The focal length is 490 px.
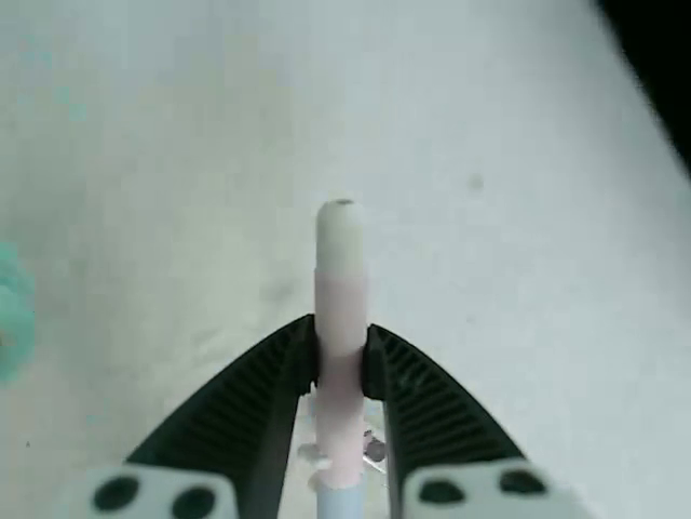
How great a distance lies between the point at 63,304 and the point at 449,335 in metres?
0.200

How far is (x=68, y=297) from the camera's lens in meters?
0.220

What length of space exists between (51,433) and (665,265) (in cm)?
37.9

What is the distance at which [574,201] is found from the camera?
0.319m

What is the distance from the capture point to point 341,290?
12.6 centimetres

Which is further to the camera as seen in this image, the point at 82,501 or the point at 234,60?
the point at 234,60

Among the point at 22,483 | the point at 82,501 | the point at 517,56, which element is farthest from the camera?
the point at 517,56

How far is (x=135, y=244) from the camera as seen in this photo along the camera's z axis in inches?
9.01

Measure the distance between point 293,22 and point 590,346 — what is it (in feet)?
0.885

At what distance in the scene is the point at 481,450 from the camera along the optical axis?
3.57 inches

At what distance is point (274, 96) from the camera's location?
0.260 m

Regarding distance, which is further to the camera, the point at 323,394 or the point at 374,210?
the point at 374,210

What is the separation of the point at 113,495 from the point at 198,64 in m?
0.224

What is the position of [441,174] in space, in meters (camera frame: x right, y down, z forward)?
(0.051, -0.051, 0.289)

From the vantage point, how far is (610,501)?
317 millimetres

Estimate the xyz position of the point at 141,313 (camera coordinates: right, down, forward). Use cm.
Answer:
(-9.9, 2.5, 22.7)

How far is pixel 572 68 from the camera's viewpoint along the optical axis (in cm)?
32.5

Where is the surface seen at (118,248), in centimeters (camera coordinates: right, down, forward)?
(-11.0, -0.5, 22.6)

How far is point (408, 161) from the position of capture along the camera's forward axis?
0.928 feet

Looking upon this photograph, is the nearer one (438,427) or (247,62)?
(438,427)

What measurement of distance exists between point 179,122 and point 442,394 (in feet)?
0.655

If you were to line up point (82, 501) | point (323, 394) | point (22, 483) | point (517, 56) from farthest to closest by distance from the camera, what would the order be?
point (517, 56) → point (22, 483) → point (323, 394) → point (82, 501)

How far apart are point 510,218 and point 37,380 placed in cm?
26.5
